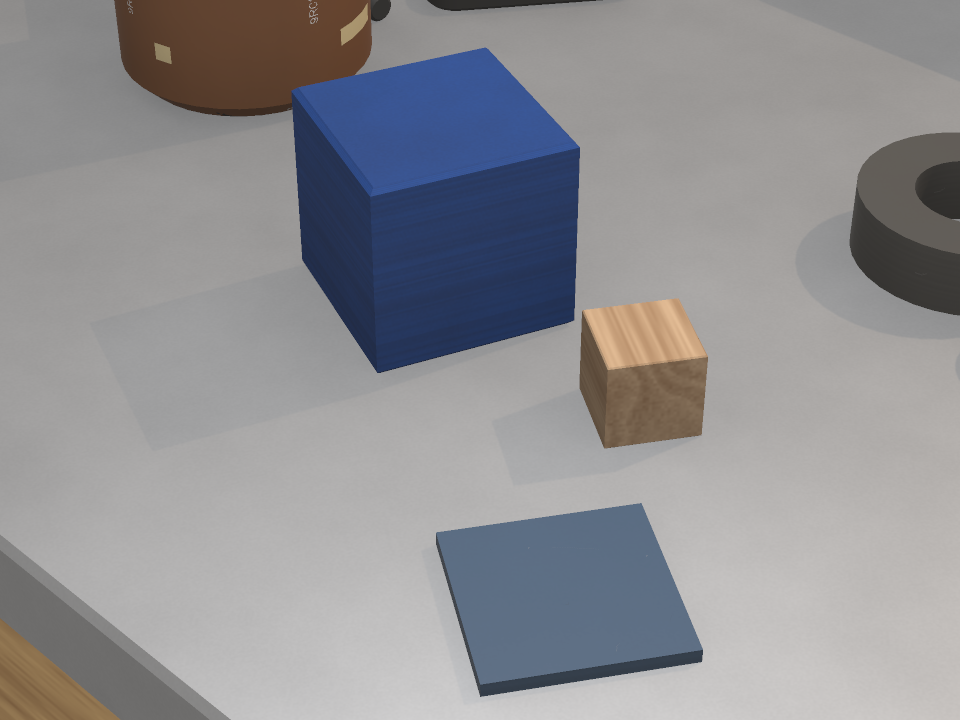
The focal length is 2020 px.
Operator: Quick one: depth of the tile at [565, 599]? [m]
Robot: 0.440 metres
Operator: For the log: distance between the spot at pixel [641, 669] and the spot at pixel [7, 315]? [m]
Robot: 0.205 metres
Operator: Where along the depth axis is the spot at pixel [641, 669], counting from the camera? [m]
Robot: 0.427 metres
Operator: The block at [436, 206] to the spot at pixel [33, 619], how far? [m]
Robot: 0.136 metres
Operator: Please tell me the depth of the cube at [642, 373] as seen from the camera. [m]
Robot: 0.475 metres
